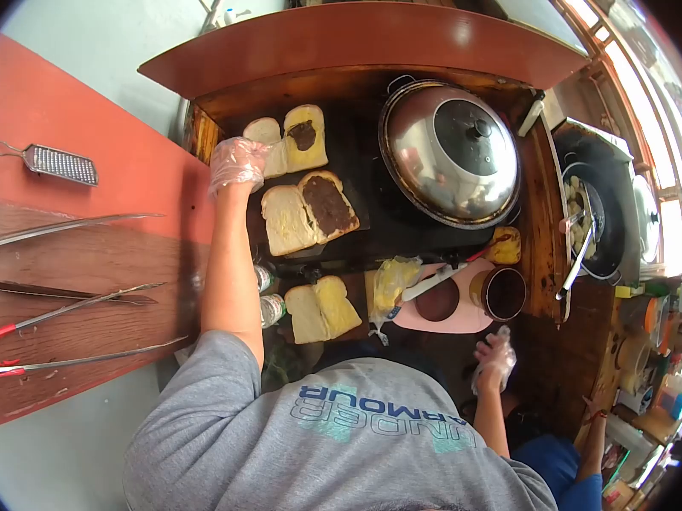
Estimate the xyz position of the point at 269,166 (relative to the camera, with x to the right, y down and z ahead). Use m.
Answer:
(-0.156, -0.199, 0.545)

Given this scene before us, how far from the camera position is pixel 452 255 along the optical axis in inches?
23.76

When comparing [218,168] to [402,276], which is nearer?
[218,168]

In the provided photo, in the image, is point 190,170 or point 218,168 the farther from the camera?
point 190,170

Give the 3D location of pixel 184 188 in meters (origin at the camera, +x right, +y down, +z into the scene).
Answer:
(-0.314, -0.138, 0.452)

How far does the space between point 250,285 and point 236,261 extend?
0.153 feet

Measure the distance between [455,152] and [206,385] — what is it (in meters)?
0.489

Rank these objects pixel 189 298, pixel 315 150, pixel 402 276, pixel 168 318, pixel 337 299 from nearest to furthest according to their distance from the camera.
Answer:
pixel 168 318 → pixel 189 298 → pixel 315 150 → pixel 402 276 → pixel 337 299

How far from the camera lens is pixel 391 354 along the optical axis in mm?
1233

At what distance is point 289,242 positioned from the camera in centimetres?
52.7

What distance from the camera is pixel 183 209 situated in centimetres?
44.8

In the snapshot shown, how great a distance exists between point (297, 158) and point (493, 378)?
62.5 centimetres

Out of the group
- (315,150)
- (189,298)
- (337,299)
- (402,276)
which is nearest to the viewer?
(189,298)

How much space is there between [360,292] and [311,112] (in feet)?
1.512

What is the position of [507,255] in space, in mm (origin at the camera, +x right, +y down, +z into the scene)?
(456, -4, 615)

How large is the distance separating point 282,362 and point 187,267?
1.898ft

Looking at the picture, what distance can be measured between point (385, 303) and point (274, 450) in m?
0.489

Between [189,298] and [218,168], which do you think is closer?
[218,168]

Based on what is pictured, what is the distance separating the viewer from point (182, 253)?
0.436 metres

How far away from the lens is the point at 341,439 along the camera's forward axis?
0.699 feet

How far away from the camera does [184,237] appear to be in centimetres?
44.4

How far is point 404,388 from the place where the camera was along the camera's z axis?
0.366m

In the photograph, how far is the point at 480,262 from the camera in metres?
0.664
